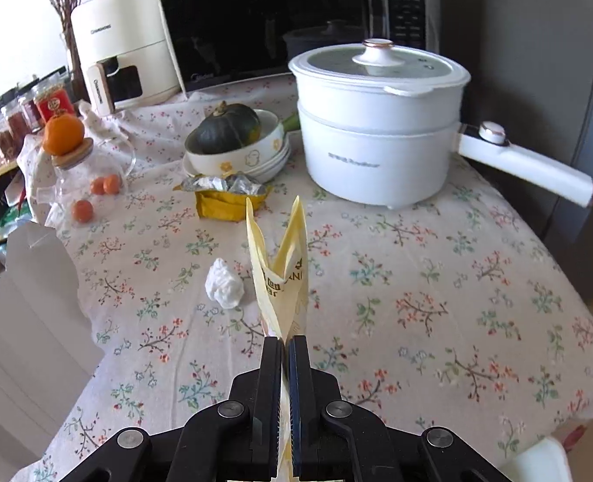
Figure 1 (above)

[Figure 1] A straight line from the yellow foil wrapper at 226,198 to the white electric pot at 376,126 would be 225 millimeters long.
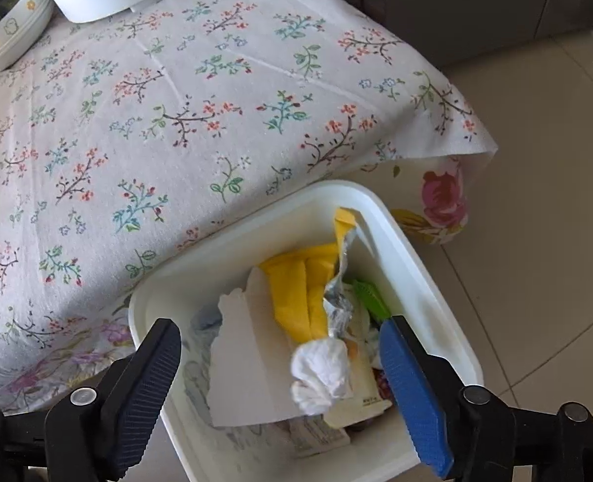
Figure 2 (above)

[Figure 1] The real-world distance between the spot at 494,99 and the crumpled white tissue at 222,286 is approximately 686 millimeters.
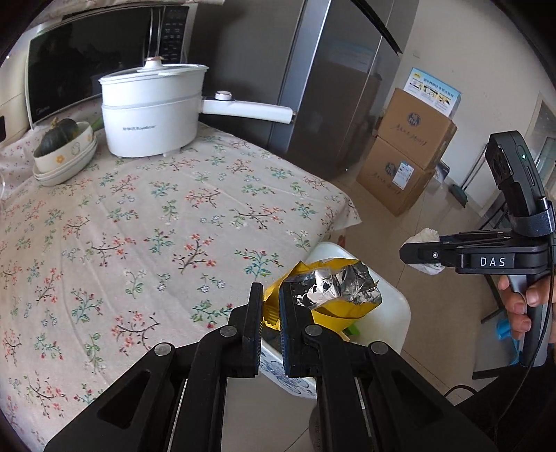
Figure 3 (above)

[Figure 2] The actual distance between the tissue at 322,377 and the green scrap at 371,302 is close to 117 millimeters.
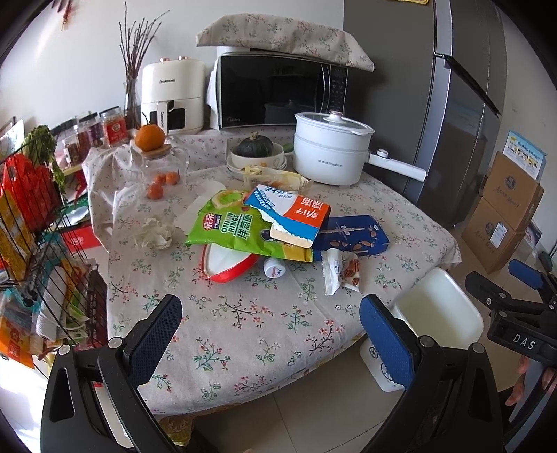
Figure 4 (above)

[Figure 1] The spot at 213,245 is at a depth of 409 millimeters.
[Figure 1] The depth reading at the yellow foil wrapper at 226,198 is 425 millimeters.
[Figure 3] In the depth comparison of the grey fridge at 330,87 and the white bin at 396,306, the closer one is the white bin.
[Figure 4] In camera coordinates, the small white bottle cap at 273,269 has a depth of 325 millimeters.
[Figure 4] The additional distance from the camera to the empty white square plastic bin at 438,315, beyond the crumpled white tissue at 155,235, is 70 millimeters.
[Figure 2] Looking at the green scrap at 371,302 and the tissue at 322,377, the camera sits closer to the tissue.
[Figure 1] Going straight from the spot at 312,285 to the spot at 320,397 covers 258 millimeters.
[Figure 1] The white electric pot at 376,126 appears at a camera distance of 356 millimeters.
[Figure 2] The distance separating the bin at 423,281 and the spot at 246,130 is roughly 178 millimeters.
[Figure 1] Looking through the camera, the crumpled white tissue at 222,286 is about 323 millimeters away.
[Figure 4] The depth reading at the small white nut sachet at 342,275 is 332 millimeters.
